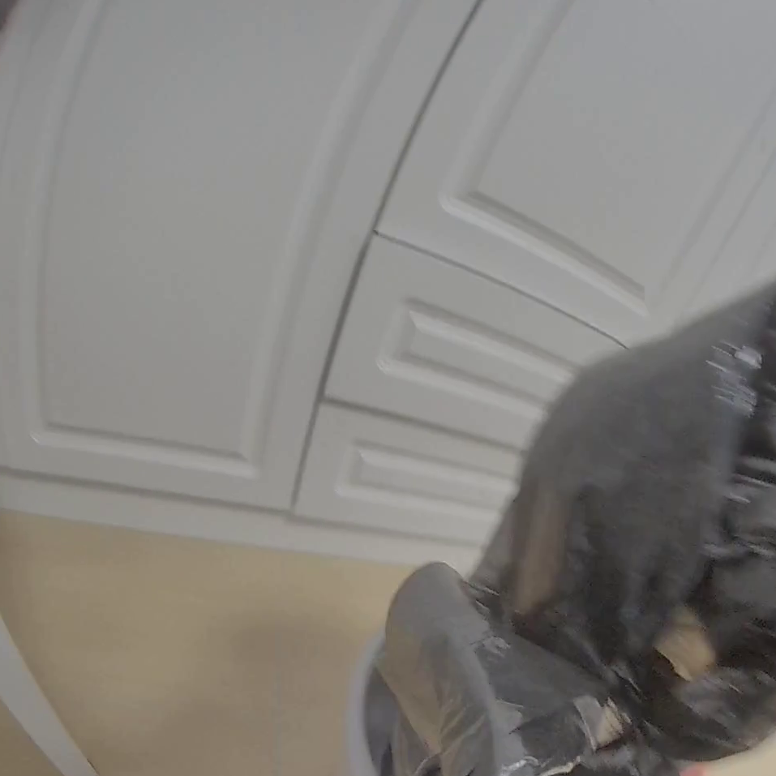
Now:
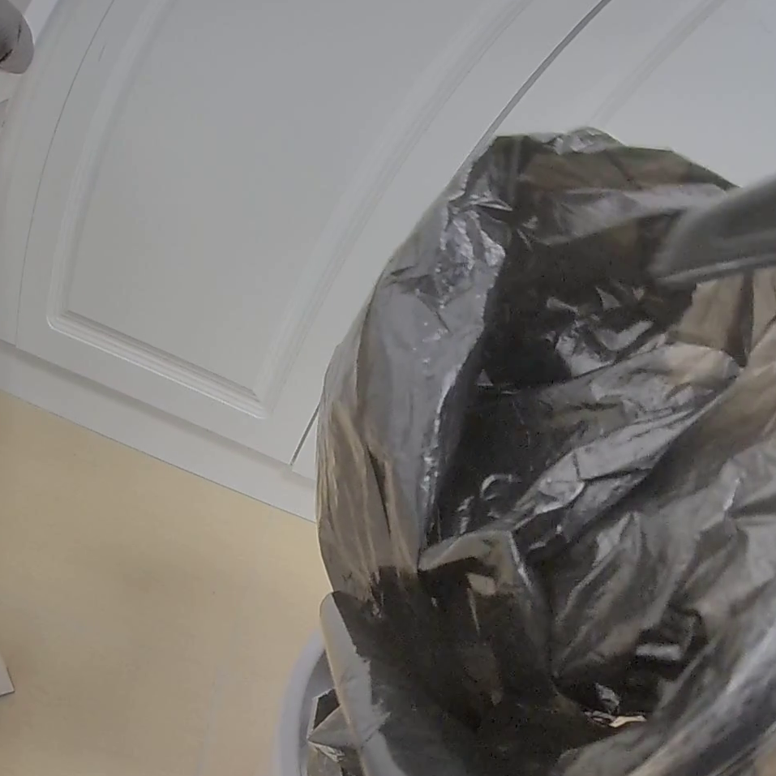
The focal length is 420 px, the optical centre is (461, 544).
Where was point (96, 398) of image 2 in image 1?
[97, 494]
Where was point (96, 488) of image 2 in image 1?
[121, 575]
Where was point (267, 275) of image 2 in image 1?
[227, 348]
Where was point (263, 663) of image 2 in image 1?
[312, 694]
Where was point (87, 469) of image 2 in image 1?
[107, 560]
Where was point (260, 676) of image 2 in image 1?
[313, 706]
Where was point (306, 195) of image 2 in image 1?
[243, 268]
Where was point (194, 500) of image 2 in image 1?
[211, 563]
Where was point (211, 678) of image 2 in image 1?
[270, 718]
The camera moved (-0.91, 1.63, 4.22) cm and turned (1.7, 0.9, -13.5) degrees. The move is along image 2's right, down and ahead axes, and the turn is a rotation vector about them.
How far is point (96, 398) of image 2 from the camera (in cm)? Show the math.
Match in image 1: (97, 494)
Lens distortion: too large to triangulate
Depth: about 41.0 cm
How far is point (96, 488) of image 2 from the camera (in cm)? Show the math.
Match in image 1: (121, 575)
Lens distortion: too large to triangulate
Depth: about 40.2 cm
